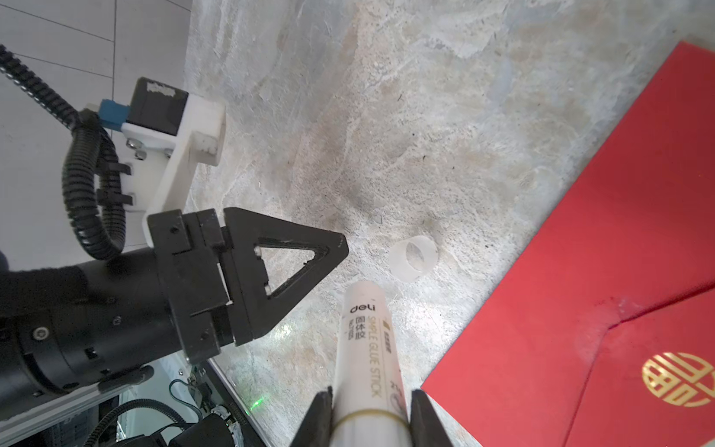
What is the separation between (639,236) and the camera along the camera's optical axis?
0.134 meters

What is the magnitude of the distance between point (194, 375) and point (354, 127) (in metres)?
0.388

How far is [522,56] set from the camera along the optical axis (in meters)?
0.158

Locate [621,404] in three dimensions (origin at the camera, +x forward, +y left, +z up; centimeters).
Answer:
(14.1, -13.7, -8.7)

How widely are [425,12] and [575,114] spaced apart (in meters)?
0.105

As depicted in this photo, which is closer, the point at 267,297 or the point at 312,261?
the point at 267,297

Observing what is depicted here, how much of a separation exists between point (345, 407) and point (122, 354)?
0.402 feet

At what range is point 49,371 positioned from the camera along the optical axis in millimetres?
124

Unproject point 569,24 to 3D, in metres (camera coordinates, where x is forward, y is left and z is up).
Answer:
(0.146, -0.104, 0.091)

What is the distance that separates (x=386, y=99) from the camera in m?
0.207

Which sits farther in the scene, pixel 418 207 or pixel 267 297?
pixel 418 207

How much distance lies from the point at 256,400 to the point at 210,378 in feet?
0.270

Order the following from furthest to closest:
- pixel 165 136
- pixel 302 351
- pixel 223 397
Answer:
1. pixel 223 397
2. pixel 302 351
3. pixel 165 136

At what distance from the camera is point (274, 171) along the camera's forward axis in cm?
28.1

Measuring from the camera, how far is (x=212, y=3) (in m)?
0.308

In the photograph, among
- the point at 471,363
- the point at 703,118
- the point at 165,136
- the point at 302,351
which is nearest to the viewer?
the point at 703,118

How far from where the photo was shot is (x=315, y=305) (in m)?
0.267

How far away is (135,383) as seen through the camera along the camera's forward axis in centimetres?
15.2

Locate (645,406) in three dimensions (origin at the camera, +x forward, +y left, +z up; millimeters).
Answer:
(136, -144, -85)

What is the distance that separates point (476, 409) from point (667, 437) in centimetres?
9.2

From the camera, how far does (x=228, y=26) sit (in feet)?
0.976

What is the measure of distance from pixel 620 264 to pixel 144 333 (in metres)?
0.232

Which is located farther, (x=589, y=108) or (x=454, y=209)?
(x=454, y=209)
